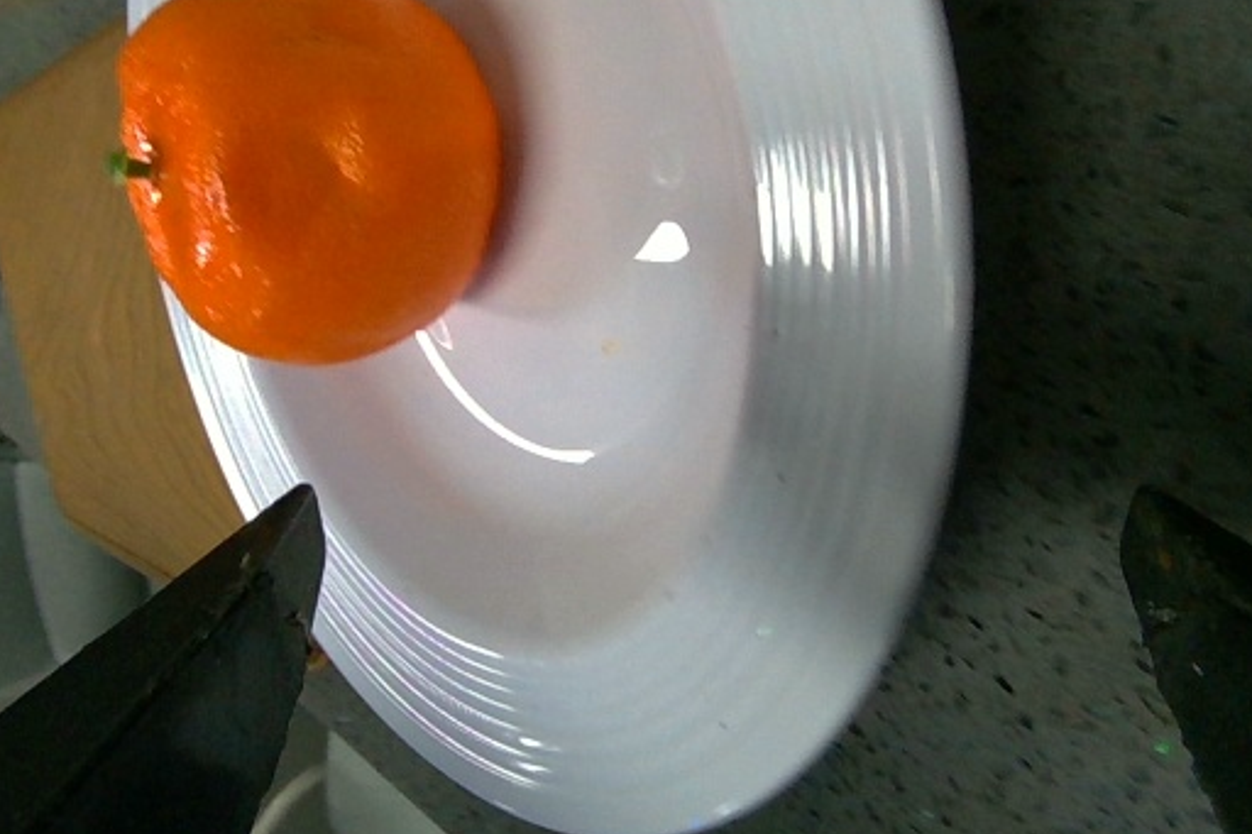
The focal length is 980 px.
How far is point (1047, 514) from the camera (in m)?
0.13
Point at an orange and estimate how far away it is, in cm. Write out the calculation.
Pixel: (314, 140)
Edges: (124, 171), (498, 157)
Apparent span = √((498 − 124)² + (171 − 157)²) = 374 px
True span ≈ 6.2 cm
Distance = focal length × true span ÷ apparent span = 980 × 6.2 ÷ 374 = 16.2 cm
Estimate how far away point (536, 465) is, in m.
0.19
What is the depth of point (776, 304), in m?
0.12
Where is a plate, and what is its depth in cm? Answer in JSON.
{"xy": [629, 500], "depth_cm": 16.9}
